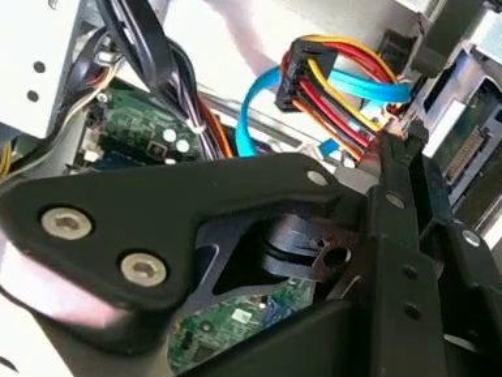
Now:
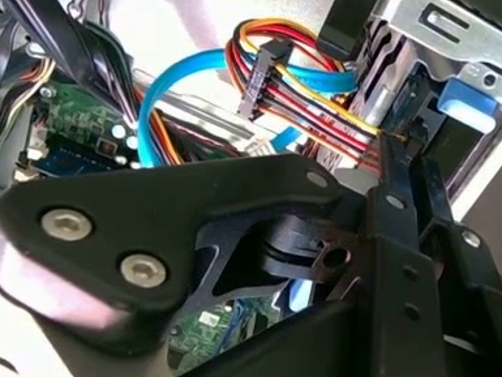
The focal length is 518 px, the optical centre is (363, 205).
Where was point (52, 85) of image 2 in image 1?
[109, 91]
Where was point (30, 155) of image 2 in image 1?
[87, 157]
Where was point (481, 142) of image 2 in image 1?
out of view
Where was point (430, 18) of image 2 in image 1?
out of view
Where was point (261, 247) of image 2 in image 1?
on the gripper
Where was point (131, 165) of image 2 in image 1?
hidden
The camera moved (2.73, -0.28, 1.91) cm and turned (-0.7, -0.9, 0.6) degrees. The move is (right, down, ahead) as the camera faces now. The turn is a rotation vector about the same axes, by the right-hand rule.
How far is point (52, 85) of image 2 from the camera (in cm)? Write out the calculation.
In image 1: (109, 91)
Lens distortion: small
Corrected for the turn = (109, 91) rotated by (0.7, 0.9, -0.6) degrees = (117, 88)
Shift in x = 117 - 52 = 65 px
Pixels from centre = 117 - 363 = -246 px
Depth = (focal length * move right - pixels from centre * move ahead) / shift = (518 * 2.73 - (-246) * 1.91) / 65 = (1414.14 - (-469.86)) / 65 = 1884 / 65 = 29.0 cm
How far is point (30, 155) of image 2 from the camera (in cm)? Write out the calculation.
In image 1: (87, 157)
Lens distortion: small
Corrected for the turn = (87, 157) rotated by (0.7, 0.9, -0.6) degrees = (97, 154)
Shift in x = 97 - 30 = 67 px
Pixels from centre = 97 - 363 = -266 px
Depth = (focal length * move right - pixels from centre * move ahead) / shift = (518 * 2.73 - (-266) * 1.91) / 67 = (1414.14 - (-508.06)) / 67 = 1922.2 / 67 = 28.7 cm
